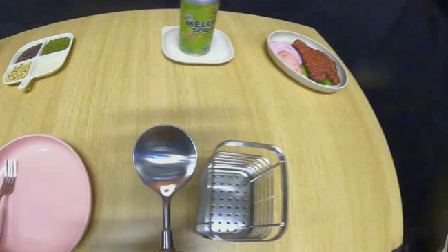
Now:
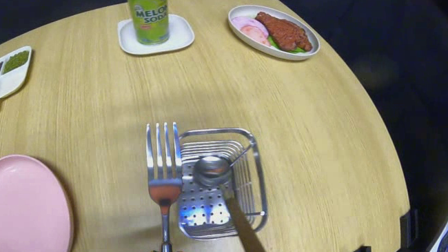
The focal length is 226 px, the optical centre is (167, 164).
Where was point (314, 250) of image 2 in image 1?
out of view
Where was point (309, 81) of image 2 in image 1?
[332, 114]
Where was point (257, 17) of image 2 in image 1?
[293, 44]
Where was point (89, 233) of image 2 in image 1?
[104, 223]
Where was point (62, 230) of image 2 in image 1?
[78, 215]
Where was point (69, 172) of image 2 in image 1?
[95, 162]
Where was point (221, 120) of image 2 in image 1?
[248, 137]
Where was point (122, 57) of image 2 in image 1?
[162, 61]
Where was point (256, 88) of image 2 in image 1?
[284, 112]
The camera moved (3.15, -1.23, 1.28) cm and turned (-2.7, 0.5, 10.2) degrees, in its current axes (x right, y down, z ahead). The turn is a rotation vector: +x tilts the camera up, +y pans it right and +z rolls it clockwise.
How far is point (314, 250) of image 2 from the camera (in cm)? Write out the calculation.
Match in image 1: out of view, so can't triangulate
Depth by eye ≈ 24.4 cm
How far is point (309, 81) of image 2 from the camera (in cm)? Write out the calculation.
Match in image 1: (332, 114)
Lens distortion: too large to triangulate
Depth by eye ≈ 32.5 cm
